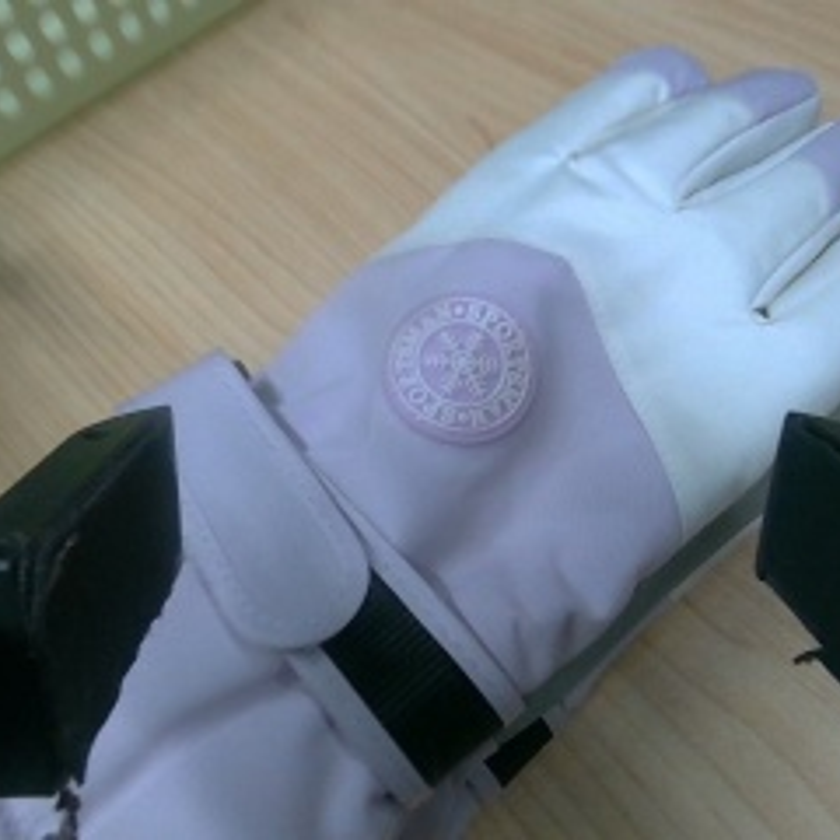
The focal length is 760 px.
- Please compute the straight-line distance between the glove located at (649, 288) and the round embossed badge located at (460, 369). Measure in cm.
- Roughly 4.5 centimetres in a straight line.
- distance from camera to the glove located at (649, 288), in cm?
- About 15.5 centimetres.
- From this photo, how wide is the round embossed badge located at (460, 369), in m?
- Probably around 0.027 metres.
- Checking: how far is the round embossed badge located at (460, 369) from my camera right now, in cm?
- It's about 14.3 centimetres away.
